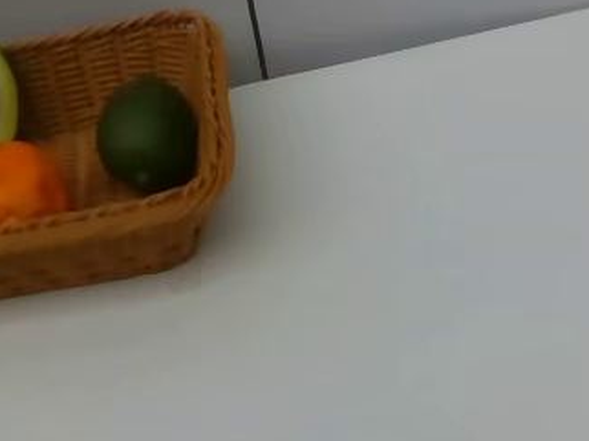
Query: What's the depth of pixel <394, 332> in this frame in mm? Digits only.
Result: 549
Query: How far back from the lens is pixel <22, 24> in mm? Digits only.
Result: 722
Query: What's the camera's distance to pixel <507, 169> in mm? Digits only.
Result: 629
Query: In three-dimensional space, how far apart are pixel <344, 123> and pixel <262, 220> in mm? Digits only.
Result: 95
